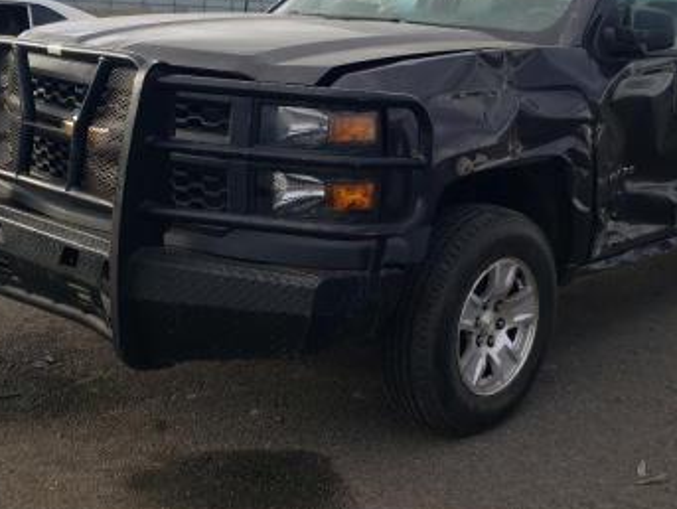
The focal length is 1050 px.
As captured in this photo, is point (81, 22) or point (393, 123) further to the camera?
point (81, 22)

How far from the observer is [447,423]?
3706 millimetres

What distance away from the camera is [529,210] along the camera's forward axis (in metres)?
4.09

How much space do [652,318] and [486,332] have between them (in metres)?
1.95

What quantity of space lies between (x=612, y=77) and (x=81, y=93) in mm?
2061

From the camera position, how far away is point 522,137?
3.72 m

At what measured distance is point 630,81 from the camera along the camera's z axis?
426 centimetres

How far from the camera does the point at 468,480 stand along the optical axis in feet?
11.6

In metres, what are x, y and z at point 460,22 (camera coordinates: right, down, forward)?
(0.52, -0.98, 4.37)

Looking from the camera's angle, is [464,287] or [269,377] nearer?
[464,287]

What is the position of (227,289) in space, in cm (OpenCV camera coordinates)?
(-33, 10, 324)

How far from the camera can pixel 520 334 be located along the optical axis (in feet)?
12.9

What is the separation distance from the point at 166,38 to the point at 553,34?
1.54 m

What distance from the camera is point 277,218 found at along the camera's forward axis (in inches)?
130

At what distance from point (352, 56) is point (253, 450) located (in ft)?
4.65

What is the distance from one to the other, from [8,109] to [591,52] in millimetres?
2256

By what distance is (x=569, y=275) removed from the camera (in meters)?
4.29

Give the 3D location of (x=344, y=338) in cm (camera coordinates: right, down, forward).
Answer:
(2, 26, 336)

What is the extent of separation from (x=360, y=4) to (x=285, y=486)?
237cm

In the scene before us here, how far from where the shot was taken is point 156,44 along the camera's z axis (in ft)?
11.6

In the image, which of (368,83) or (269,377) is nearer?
(368,83)
